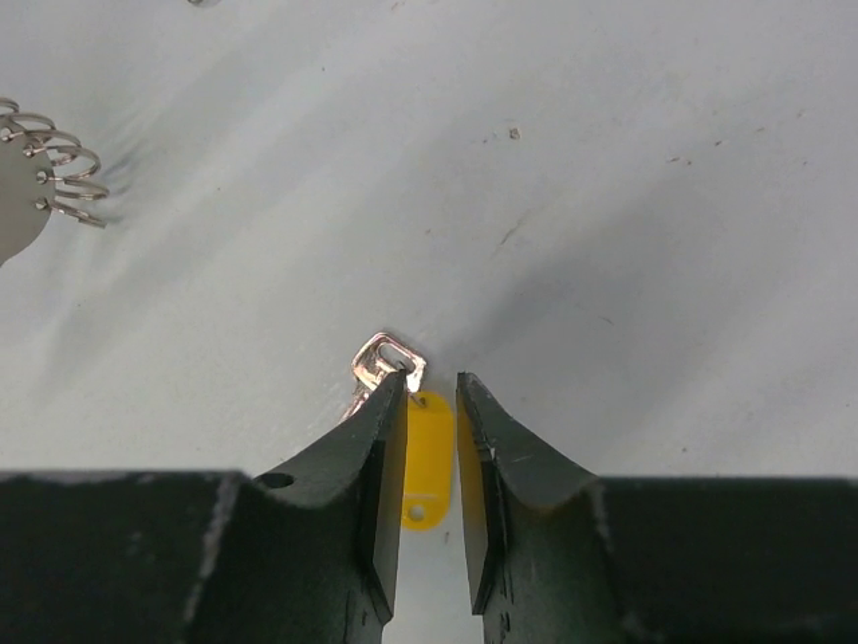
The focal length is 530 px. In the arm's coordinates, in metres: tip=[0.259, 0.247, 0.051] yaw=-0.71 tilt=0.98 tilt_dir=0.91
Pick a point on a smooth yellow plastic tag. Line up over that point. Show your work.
Smooth yellow plastic tag: at (431, 421)
Where the gripper would land: (438, 382)
Gap right in the picture ≈ -0.002 m
Gap up in the picture ≈ -0.014 m
Picture right, in the arm's axes = (cos(yaw), sin(yaw)) = (cos(-0.71), sin(-0.71)) = (0.758, -0.652)
Picture up, in the arm's axes = (-sin(yaw), cos(yaw)) = (0.652, 0.758)
Move = gap right × picture right + gap up × picture up = -0.002 × (0.758, -0.652) + (-0.014) × (0.652, 0.758) = (-0.011, -0.009) m
New position = tip + move = (0.259, 0.247) + (-0.011, -0.009) = (0.248, 0.238) m
Distance to move = √((-0.011)² + (-0.009)²) = 0.014 m
Lined up already (within 0.02 m)? 0.014 < 0.02, so yes
